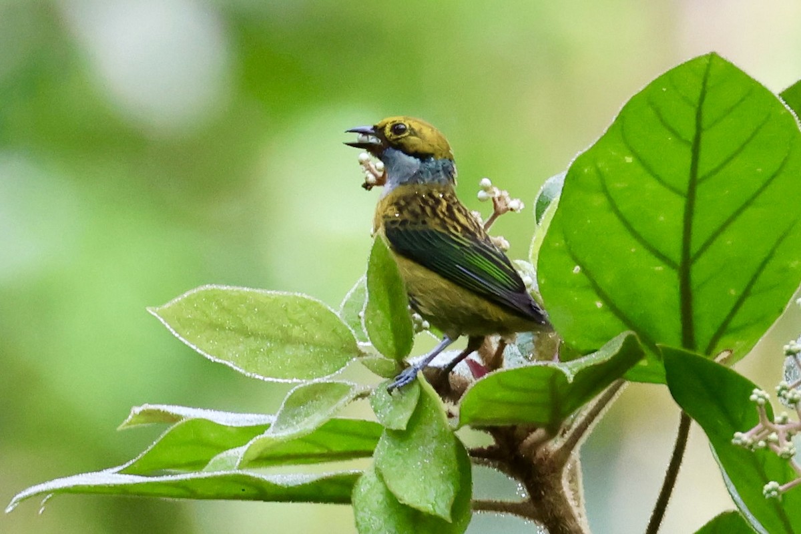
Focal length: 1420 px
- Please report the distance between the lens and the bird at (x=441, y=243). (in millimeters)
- It's roughly 602 mm from the lens.
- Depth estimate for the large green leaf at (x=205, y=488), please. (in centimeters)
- Estimated at 50.1 cm.
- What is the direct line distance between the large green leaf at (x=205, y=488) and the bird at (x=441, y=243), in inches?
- Looks like 6.3 in.
